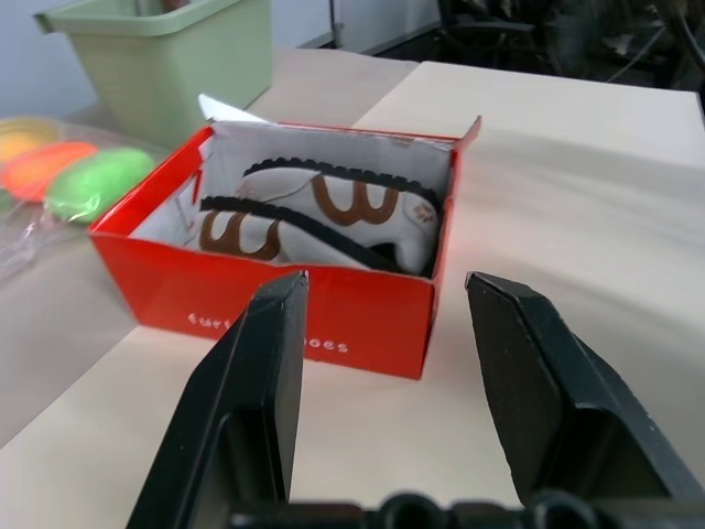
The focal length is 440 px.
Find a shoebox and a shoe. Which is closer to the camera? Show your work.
Shoebox: pixel (390, 330), depth ~ 23.7 cm
Shoe: pixel (234, 226), depth ~ 27.3 cm
Compare the depths: 23.7 < 27.3
Answer: shoebox
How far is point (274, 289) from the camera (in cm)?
8.5
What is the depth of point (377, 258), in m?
0.26
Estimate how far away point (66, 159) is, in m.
0.42
